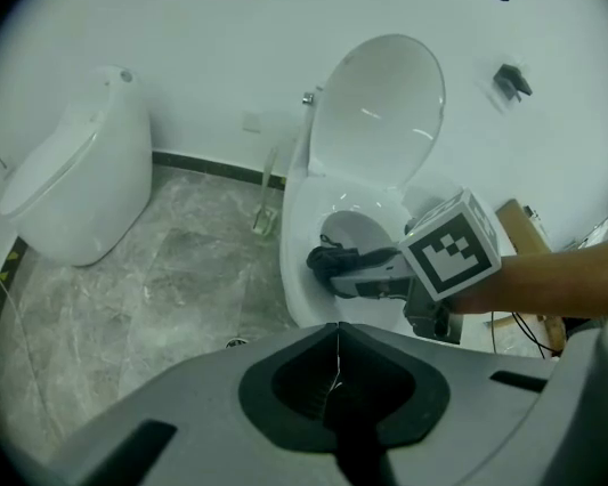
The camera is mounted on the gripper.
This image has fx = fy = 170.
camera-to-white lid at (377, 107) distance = 13.2in
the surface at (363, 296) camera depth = 7.6in
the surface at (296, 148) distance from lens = 17.7in
